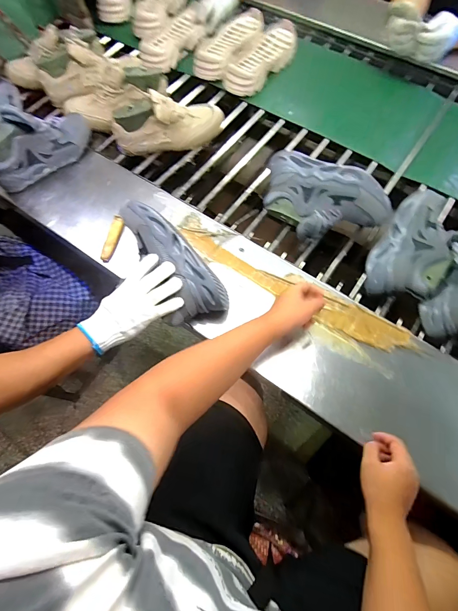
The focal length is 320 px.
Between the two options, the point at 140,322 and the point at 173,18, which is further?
the point at 173,18

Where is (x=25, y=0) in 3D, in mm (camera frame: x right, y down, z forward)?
(-671, -1003, 1049)

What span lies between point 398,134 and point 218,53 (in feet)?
2.028

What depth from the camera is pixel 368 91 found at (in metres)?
1.009

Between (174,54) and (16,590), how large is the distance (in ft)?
4.308

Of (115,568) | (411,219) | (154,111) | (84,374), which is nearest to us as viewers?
(115,568)

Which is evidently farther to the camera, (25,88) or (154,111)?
(25,88)

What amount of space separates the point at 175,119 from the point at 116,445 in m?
0.810

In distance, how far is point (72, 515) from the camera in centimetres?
18.6

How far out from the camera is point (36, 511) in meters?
0.176

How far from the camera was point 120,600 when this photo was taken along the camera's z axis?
0.172 metres

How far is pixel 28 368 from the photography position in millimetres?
485

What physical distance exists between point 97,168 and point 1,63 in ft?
1.832

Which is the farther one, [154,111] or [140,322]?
[154,111]

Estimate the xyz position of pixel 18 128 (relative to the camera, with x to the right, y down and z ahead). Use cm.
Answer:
(-48.4, -40.6, 73.2)

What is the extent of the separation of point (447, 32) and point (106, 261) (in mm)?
1160

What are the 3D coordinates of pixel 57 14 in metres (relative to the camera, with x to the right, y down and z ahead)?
(-0.604, -1.024, 1.122)

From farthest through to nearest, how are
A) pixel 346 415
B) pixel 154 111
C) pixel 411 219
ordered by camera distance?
pixel 154 111 → pixel 411 219 → pixel 346 415

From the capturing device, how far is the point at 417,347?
0.625m

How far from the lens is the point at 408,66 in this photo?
1046mm

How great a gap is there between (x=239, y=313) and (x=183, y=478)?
13.30 inches

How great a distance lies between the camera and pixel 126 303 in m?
0.586

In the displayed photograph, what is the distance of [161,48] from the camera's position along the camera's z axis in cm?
106.3
